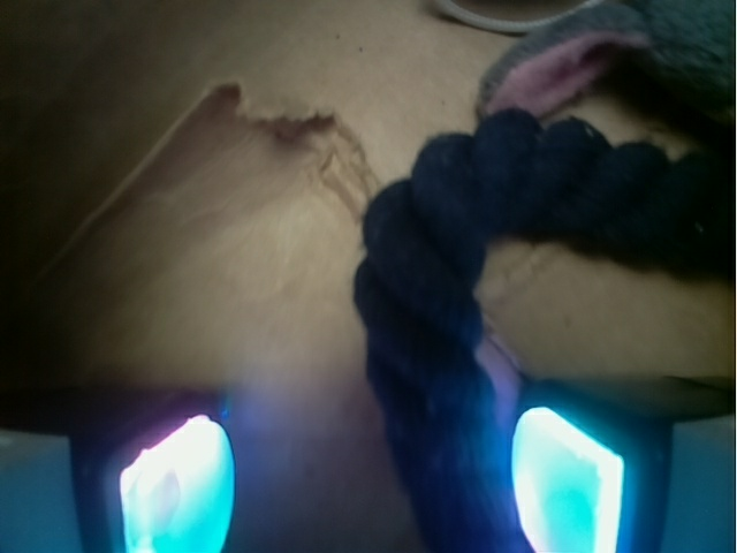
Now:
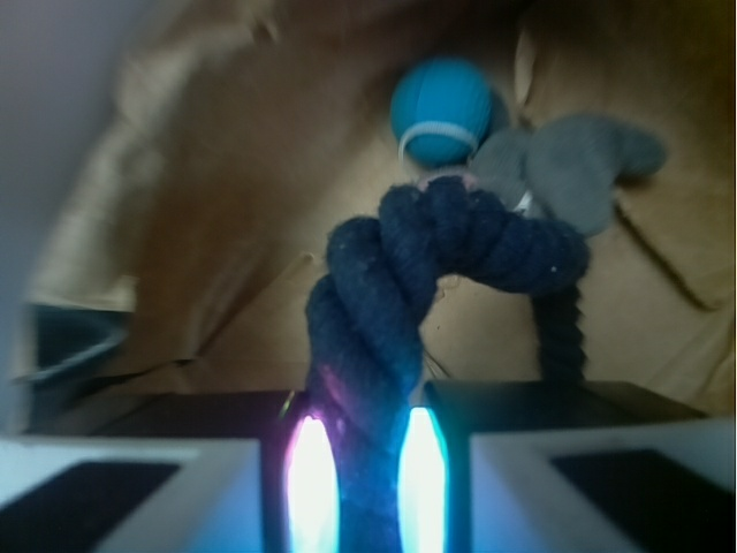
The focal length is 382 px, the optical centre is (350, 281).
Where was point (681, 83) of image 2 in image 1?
out of view
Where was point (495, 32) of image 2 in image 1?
out of view
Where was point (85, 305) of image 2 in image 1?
out of view
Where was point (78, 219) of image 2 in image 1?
out of view
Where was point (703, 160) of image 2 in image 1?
out of view
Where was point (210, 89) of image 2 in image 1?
out of view
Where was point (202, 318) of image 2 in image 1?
out of view
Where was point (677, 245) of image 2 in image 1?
out of view
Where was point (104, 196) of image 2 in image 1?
out of view
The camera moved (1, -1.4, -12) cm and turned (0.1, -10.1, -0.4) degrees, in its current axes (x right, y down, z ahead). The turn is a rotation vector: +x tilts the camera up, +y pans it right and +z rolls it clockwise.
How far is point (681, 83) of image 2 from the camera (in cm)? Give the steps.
Same point in image 1: out of view, so can't triangulate
Depth by eye ≈ 14.2 cm
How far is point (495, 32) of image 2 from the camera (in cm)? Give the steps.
Same point in image 1: out of view, so can't triangulate
Depth by eye ≈ 15.7 cm
